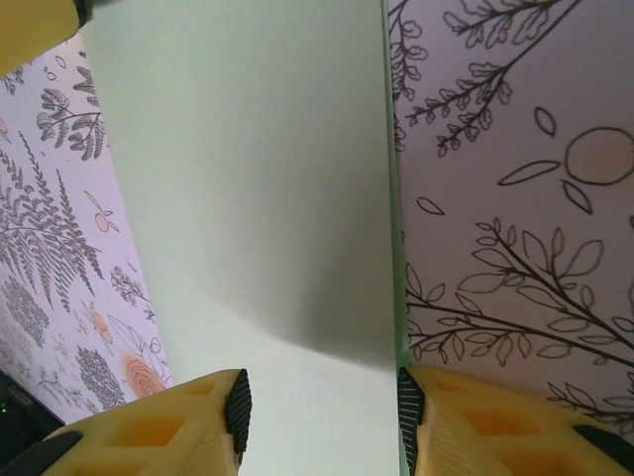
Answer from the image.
| nearer the camera, the surface at (255, 255) or the surface at (34, 151) | surface at (255, 255) |
| the surface at (54, 388) depth from viewpoint (cm) | 29.7 |
| measured depth of the surface at (295, 201) (cm) | 9.3 |
| the surface at (555, 309) range from camera (cm) | 6.9 |
| nearer item, the surface at (470, 244) vs the surface at (58, 243) | surface at (470, 244) |
| the surface at (54, 388)–the surface at (34, 151) distance (cm) | 22.0 |
